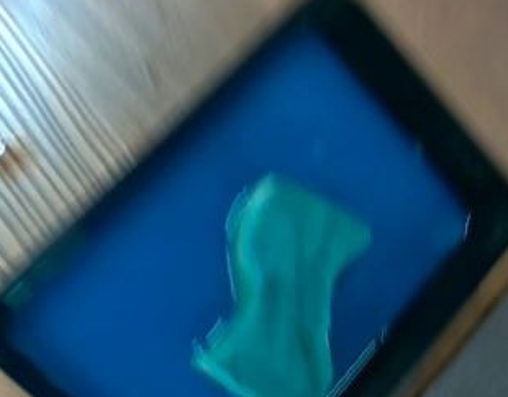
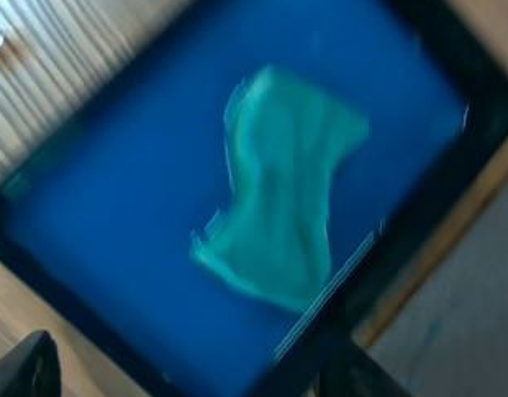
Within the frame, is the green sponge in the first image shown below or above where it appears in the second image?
Below.
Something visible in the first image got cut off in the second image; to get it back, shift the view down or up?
Up.
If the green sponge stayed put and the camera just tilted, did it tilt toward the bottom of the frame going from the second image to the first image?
No.
